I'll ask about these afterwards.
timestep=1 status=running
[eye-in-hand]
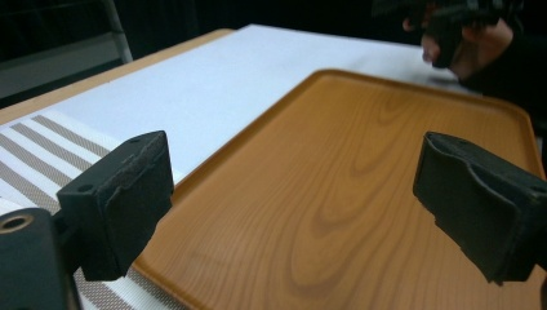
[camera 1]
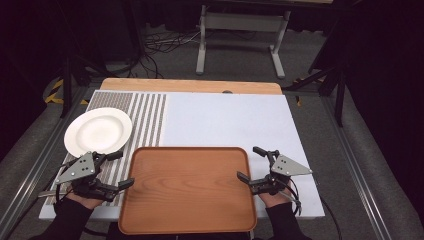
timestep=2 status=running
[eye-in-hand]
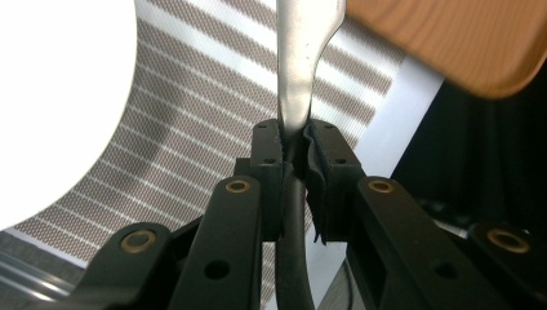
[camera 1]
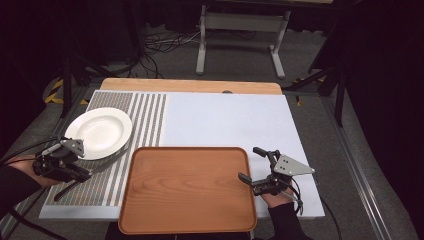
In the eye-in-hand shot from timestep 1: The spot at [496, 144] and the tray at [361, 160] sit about 0.15 m from each other.
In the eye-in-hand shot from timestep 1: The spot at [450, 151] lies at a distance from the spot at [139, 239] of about 0.09 m.
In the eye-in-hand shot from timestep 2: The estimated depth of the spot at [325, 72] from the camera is 0.18 m.
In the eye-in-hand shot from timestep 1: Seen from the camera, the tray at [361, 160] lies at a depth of 0.28 m.
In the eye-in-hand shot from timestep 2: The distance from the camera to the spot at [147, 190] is 0.18 m.
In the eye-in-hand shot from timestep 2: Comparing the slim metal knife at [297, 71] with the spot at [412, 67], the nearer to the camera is the slim metal knife at [297, 71].
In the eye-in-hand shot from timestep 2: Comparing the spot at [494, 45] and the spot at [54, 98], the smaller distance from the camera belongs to the spot at [54, 98].
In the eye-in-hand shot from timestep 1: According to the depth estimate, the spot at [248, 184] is 0.25 m from the camera.
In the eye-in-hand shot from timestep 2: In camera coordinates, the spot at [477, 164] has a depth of 0.19 m.
